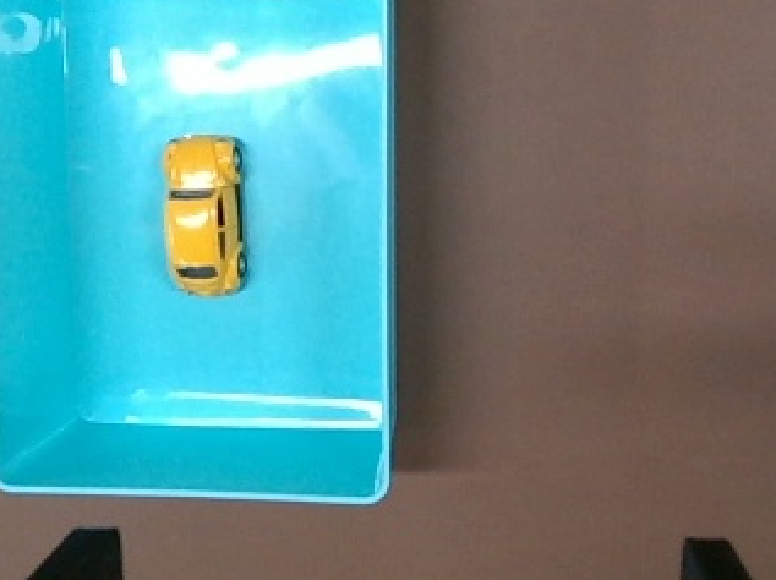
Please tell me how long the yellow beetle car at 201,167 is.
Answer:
~10.2 cm
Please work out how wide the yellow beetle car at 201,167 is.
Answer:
~4.5 cm
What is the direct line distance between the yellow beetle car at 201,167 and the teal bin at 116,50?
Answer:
~10.4 cm
